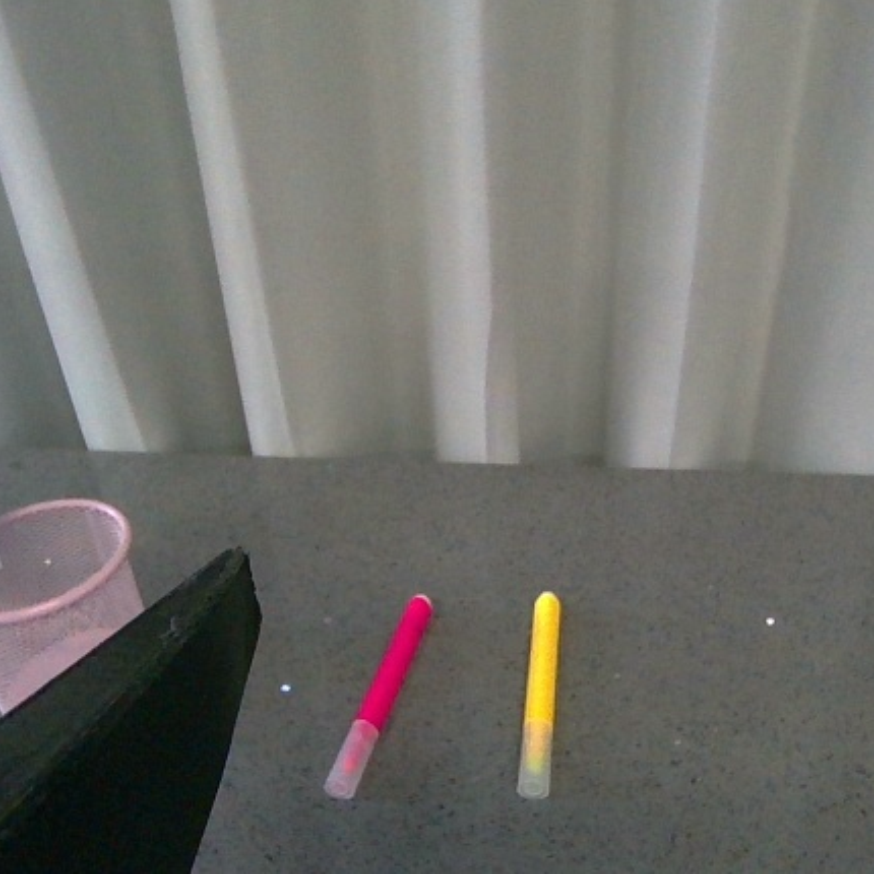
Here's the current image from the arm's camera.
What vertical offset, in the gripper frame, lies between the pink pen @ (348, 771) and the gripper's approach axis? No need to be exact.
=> down: 292 millimeters
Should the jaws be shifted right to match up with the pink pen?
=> no
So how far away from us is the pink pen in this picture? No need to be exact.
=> about 400 millimeters
